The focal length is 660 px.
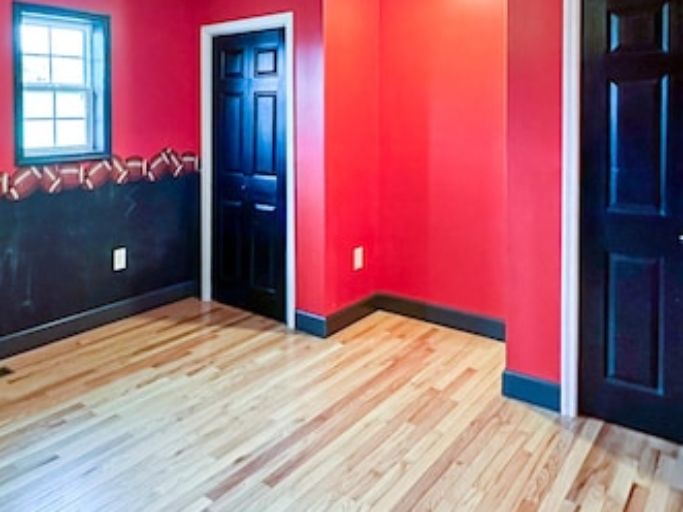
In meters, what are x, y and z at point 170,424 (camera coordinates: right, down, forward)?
(-0.78, 0.75, 2.91)

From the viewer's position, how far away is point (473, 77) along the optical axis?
13.5 ft

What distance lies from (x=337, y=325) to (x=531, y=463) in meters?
1.74

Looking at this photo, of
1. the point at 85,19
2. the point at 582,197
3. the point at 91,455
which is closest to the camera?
the point at 91,455

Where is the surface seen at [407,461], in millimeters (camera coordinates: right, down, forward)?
(242, 811, 2735)

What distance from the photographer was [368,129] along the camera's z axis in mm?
4437

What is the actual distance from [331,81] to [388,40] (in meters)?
0.67

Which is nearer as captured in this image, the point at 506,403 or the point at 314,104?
the point at 506,403

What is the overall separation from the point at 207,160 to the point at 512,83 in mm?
2343

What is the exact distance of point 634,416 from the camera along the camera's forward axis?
312cm

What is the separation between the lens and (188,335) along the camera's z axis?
411 cm

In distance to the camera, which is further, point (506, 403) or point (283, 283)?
point (283, 283)

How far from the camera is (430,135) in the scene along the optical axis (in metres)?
4.34

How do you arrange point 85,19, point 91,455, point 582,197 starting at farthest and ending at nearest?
point 85,19, point 582,197, point 91,455

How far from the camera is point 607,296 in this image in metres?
3.11

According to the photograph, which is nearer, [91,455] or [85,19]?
[91,455]

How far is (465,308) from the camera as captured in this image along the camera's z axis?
4.40 m

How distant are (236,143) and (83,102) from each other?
42.5 inches

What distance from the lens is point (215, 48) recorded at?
14.9ft

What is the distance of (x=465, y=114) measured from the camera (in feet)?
13.7

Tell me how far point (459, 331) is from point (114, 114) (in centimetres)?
265

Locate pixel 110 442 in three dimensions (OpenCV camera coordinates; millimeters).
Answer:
(-986, 790, 2716)

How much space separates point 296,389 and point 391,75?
88.1 inches
